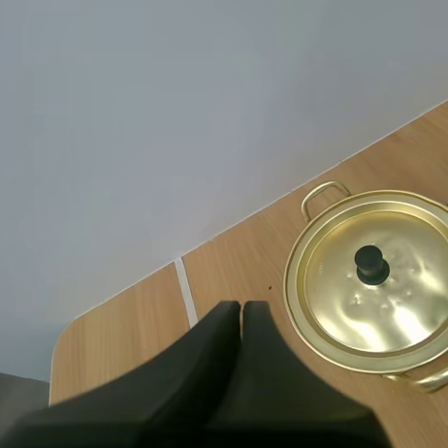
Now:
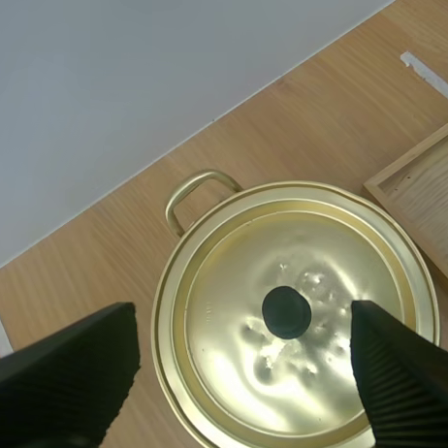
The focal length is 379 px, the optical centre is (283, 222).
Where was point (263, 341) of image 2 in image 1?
[354, 288]
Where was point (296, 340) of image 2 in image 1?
[376, 287]
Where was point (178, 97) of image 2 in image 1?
[318, 142]
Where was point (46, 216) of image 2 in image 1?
[224, 218]
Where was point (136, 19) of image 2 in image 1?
[297, 93]
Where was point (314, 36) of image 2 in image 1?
[420, 102]
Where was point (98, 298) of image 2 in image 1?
[249, 273]
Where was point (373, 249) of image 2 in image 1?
[441, 236]
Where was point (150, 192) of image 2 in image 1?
[292, 208]
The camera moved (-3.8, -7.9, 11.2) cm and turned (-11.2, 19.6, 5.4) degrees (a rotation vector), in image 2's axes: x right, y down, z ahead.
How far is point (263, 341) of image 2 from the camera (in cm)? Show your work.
Match in image 1: (354, 288)
Lens distortion: small
Without the rotation = (354, 288) rotated by (11.2, -19.6, -5.4) degrees = (225, 212)
Parallax in y = 212 - 341 = -129 px
Pixels from centre = 212 - 222 = -10 px
Depth = (focal length * move down - pixels from centre * move ahead) / parallax = (379 * (-7.9) - (-10) * 11.2) / (-129) = (-2994.1 - (-112)) / (-129) = -2882.1 / (-129) = 22.3 cm
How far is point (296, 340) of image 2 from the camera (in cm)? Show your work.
Match in image 1: (376, 287)
Lens distortion: small
Without the rotation = (376, 287) rotated by (11.2, -19.6, -5.4) degrees = (246, 208)
Parallax in y = 208 - 340 = -132 px
Pixels from centre = 208 - 222 = -14 px
Depth = (focal length * move down - pixels from centre * move ahead) / parallax = (379 * (-7.9) - (-14) * 11.2) / (-132) = (-2994.1 - (-156.8)) / (-132) = -2837.3 / (-132) = 21.5 cm
